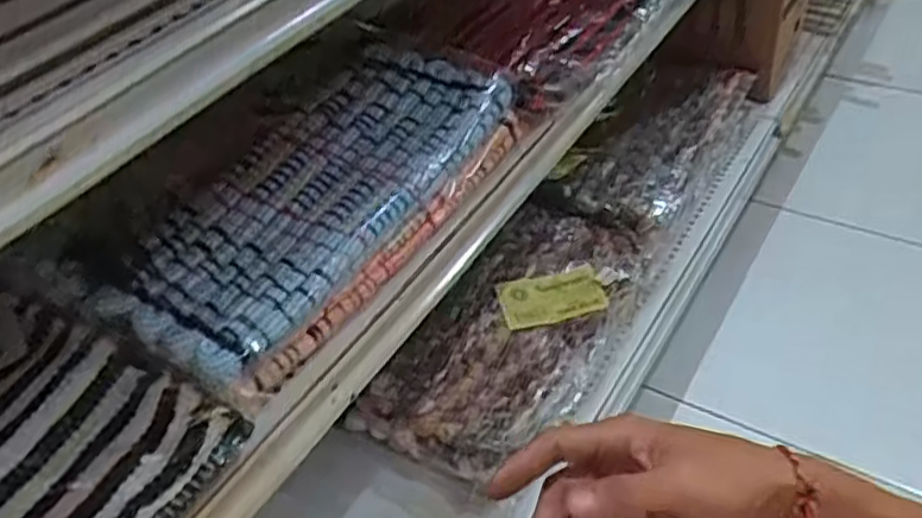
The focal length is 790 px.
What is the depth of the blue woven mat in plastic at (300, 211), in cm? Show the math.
Edges: (144, 341), (475, 70)
True size ~ 31.6 cm
Size in the image = sqrt((475 - 144)**2 + (341 - 70)**2) = 428 px
Depth = focal length * true size / size in the image = 790 * 31.6 / 428 = 58.3 cm
